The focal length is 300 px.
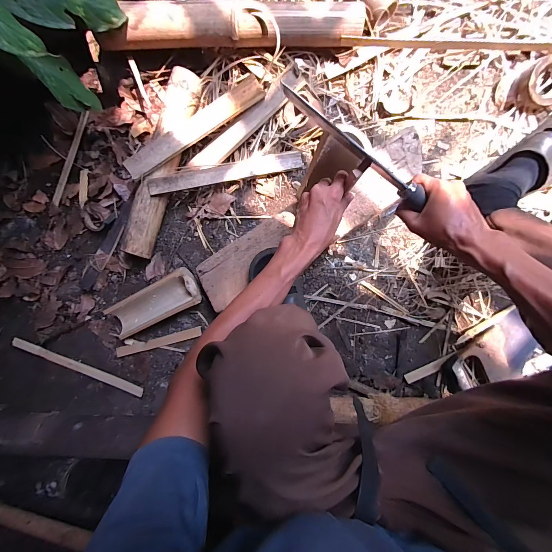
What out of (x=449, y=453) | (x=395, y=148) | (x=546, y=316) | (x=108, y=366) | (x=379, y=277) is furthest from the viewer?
(x=108, y=366)

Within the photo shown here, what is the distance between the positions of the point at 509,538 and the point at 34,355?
1045 millimetres

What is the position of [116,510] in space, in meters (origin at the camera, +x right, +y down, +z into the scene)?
(-0.133, 0.196, 0.254)

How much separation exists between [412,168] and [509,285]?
1.206ft

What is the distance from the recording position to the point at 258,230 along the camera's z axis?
0.668 metres

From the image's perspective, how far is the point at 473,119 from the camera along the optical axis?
2.140ft

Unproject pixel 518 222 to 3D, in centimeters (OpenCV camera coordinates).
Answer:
(38.4, -8.4, 48.2)

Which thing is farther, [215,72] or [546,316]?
[215,72]

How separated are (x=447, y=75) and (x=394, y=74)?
11.0 centimetres

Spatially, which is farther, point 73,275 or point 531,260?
point 73,275

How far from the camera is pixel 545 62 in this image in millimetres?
585

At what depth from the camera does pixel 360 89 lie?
2.276 ft

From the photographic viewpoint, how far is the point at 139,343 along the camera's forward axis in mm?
764

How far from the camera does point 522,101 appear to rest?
2.035 feet

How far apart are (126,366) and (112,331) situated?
3.79 inches

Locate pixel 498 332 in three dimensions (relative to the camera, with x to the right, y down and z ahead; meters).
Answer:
(0.459, 0.117, 0.628)

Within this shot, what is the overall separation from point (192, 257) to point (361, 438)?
0.525 m

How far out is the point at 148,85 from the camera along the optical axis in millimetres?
732

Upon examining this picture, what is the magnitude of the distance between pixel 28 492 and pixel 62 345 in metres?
0.324

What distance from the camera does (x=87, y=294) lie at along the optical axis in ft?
2.621

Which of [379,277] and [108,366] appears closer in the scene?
[379,277]

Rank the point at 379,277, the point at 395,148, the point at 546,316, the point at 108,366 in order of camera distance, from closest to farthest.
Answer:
1. the point at 546,316
2. the point at 395,148
3. the point at 379,277
4. the point at 108,366

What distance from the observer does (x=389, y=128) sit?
0.679m
